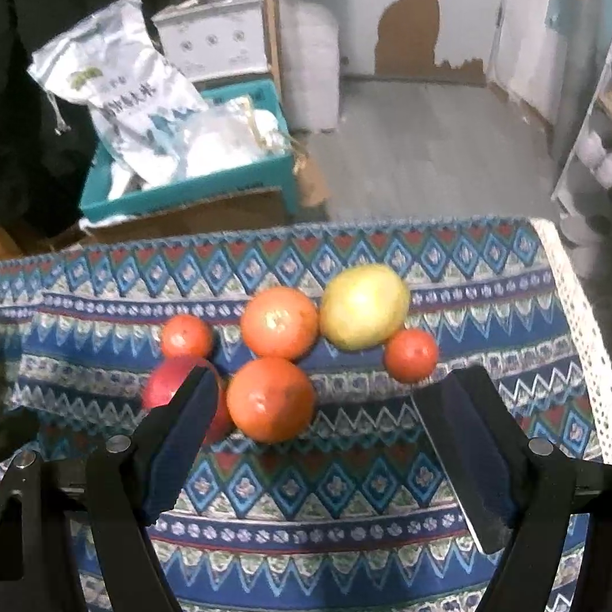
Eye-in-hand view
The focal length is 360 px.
The width across the yellow fruit at pixel 365,302 works out to 2.9 in.
The photo places the small orange at pixel 279,323 at a depth of 10.9 in.
Ranking the dark red apple at pixel 166,378 and the yellow fruit at pixel 365,302 by depth, the farther comes out as the yellow fruit.
